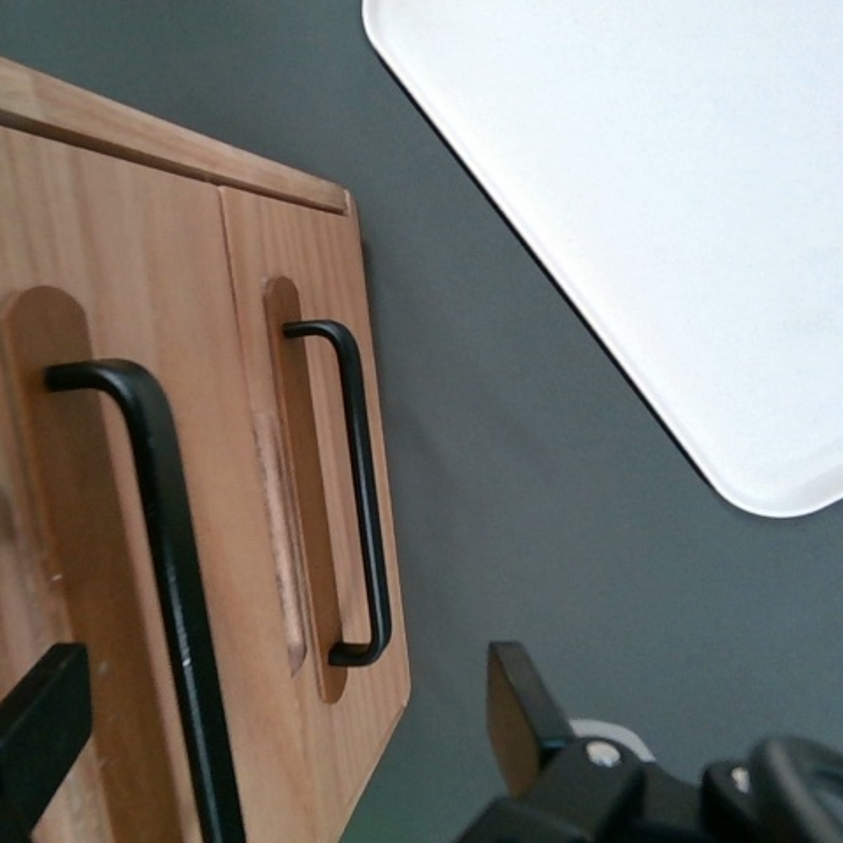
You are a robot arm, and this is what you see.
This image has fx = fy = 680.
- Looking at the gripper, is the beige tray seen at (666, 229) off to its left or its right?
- right
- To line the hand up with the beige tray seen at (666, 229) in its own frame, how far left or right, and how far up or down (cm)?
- right 18.9 cm / up 12.8 cm
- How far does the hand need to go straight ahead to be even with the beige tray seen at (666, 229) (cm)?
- approx. 21.9 cm
